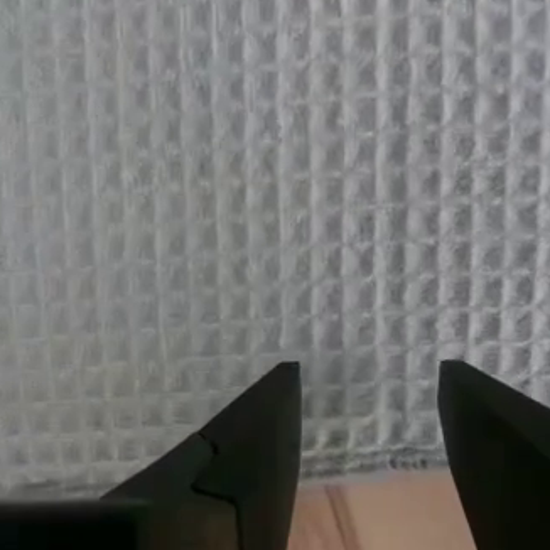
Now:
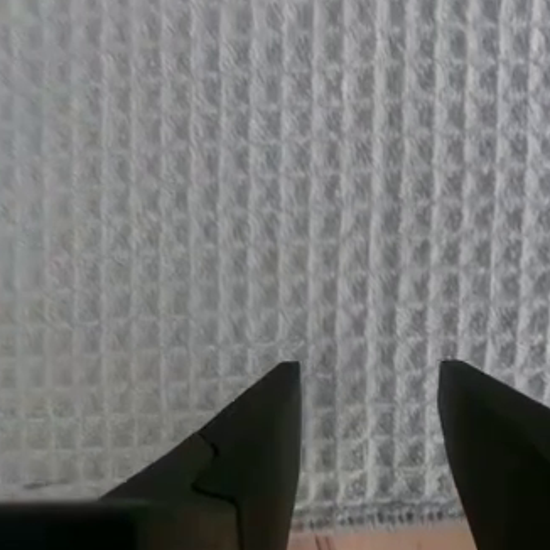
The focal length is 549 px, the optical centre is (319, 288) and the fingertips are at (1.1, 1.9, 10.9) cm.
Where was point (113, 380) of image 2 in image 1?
[113, 362]
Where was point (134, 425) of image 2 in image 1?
[136, 408]
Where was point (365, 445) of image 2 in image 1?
[376, 390]
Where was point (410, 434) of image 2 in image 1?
[423, 378]
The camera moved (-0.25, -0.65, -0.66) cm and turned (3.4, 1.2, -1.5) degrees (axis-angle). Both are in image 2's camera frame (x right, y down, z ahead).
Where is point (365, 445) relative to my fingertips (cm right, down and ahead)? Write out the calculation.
Match in image 1: (376, 390)
Lens distortion: small
Without the rotation = (376, 390) rotated by (-3.4, -1.2, 1.5) degrees = (362, 425)
Parallax in y = 425 - 445 = -20 px
Pixels from centre = 425 - 288 = 137 px
Depth = (focal length * move down - pixels from centre * move ahead) / parallax = (549 * (-0.65) - 137 * (-0.66)) / (-20) = (-356.85 - (-90.42)) / (-20) = -266.43 / (-20) = 13.3 cm
Right of the camera = (x - centre x) * depth / focal length = (365 - 319) * 13.3 / 549 = 1.1 cm
Down from the camera = (y - centre y) * depth / focal length = (445 - 288) * 13.3 / 549 = 3.8 cm
From the fingertips = (right, down, depth) - fingertips = (1.1, 3.8, 13.3) - (1.1, 1.9, 10.9) = (0.0, 1.9, 2.4) cm
Between the fingers? no
